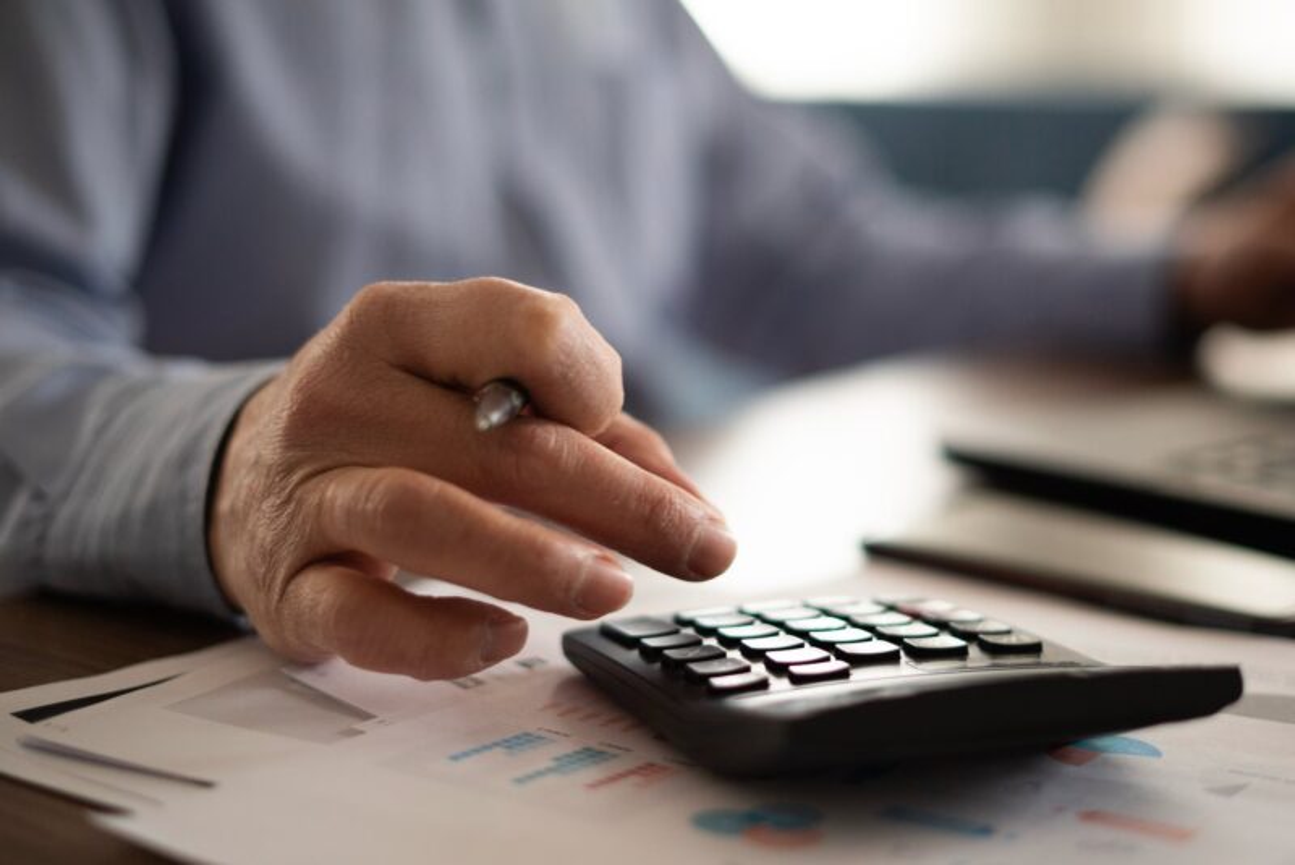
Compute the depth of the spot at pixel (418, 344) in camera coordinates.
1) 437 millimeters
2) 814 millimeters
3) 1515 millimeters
1
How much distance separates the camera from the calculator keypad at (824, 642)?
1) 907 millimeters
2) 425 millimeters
2
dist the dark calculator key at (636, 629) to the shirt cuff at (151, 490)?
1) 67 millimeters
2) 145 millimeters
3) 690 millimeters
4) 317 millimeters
2
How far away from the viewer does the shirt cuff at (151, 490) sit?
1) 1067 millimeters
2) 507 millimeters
2
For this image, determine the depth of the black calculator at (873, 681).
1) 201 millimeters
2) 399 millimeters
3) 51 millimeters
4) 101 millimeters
2
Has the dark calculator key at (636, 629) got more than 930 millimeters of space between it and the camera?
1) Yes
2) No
2
